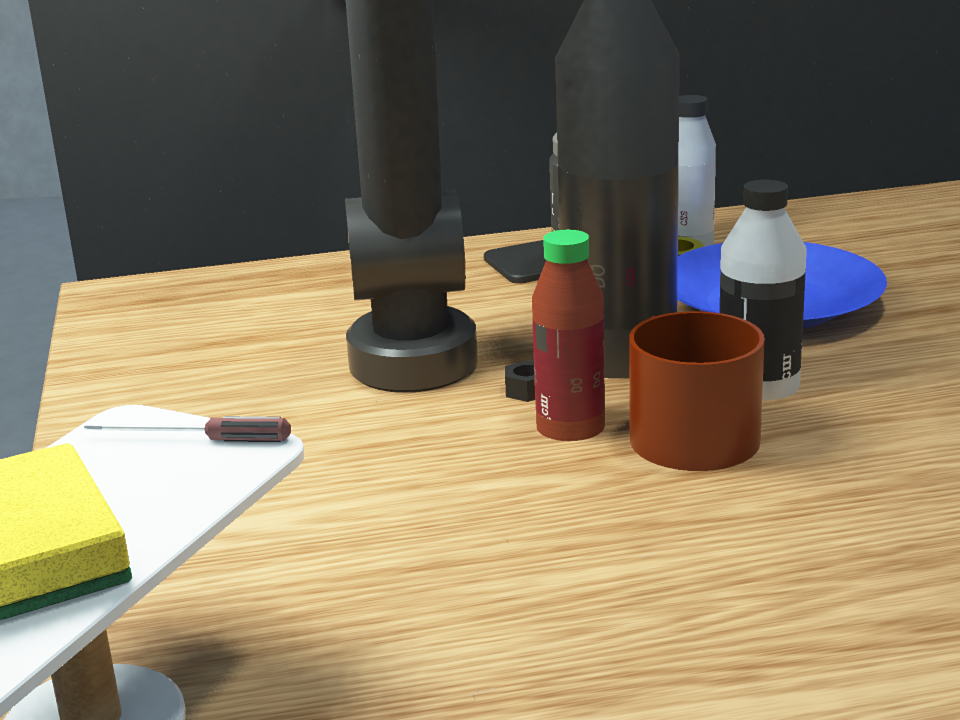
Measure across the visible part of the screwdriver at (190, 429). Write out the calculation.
True span ≈ 11.3 cm
Endpoints: (84, 429), (290, 429)
Span in the image = 290 - 84 = 206 px
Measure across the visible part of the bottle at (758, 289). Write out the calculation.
True span ≈ 5.8 cm
Endpoints: (720, 288), (804, 292)
Span in the image = sqrt((804 - 720)^2 + (292 - 288)^2) = 84 px
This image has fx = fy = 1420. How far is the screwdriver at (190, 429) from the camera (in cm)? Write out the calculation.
Distance = focal length * true span / span in the image = 1420 * 11.3 / 206 = 77.9 cm
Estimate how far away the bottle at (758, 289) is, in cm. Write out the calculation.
Distance = focal length * true span / span in the image = 1420 * 5.8 / 84 = 98.0 cm
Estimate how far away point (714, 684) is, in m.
0.728
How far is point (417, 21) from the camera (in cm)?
93.0
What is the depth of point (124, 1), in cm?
145.6
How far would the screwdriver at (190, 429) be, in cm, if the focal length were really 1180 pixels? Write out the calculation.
Distance = focal length * true span / span in the image = 1180 * 11.3 / 206 = 64.7 cm
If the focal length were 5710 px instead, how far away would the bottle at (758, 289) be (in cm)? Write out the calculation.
Distance = focal length * true span / span in the image = 5710 * 5.8 / 84 = 394.3 cm
